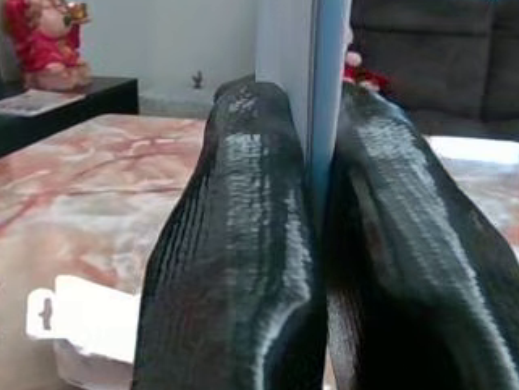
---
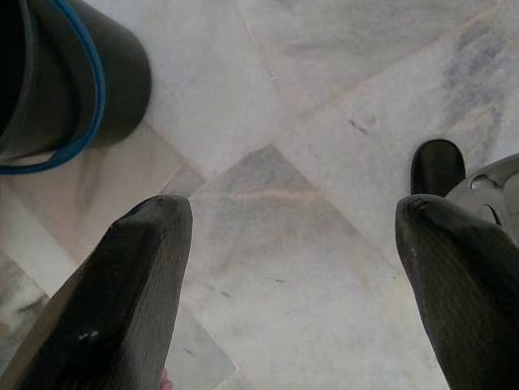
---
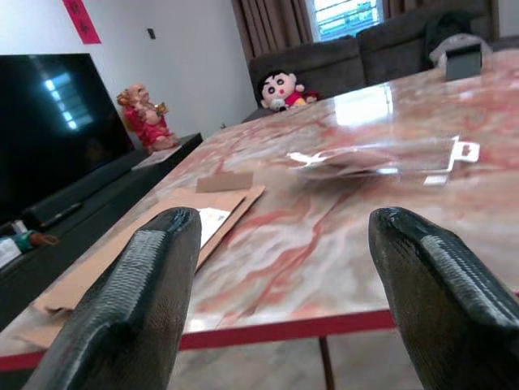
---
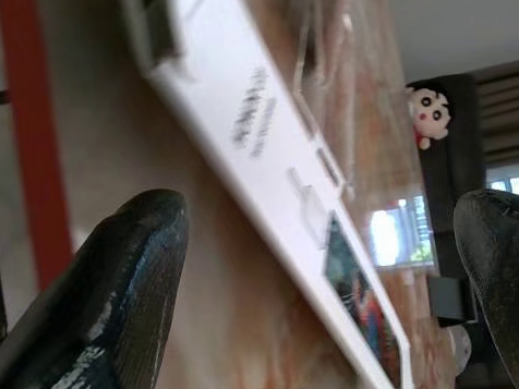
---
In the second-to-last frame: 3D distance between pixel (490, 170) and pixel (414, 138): 15.1 cm
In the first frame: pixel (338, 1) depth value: 6.5 cm
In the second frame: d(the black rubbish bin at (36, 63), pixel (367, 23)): 44.3 cm
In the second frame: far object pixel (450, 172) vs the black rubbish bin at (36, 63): pixel (450, 172)
